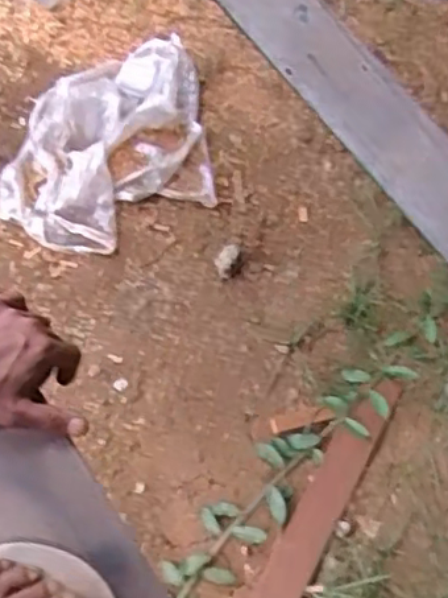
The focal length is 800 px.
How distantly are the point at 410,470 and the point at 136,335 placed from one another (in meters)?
0.603

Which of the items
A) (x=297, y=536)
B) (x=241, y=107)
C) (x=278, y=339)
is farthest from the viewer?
(x=241, y=107)

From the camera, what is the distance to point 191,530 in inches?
58.46

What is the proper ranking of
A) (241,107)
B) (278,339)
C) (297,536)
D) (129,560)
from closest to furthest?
(129,560), (297,536), (278,339), (241,107)

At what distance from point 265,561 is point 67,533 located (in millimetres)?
894

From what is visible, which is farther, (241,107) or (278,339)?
(241,107)

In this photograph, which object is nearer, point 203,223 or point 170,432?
point 170,432

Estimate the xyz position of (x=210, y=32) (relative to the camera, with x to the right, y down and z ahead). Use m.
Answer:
(-0.034, -0.657, 1.958)

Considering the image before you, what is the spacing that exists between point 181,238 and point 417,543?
2.523 feet

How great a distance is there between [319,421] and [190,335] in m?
0.312

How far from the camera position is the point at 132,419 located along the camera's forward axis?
156.2 centimetres

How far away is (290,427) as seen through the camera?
1570mm

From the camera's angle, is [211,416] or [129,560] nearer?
[129,560]

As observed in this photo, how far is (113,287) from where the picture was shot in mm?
1672

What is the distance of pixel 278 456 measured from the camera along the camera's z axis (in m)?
1.540

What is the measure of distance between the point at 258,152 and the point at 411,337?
547mm

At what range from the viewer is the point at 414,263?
5.569 feet

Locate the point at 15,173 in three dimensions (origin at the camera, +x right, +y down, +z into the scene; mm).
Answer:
(-451, -272, 1752)

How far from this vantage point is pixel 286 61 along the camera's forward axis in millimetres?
869

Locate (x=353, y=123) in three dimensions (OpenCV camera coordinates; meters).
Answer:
(0.138, -0.186, 0.840)

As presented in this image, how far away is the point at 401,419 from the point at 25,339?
1.044m

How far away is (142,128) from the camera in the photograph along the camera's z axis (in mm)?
1771

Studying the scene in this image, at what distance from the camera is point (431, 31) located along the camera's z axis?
76.22 inches
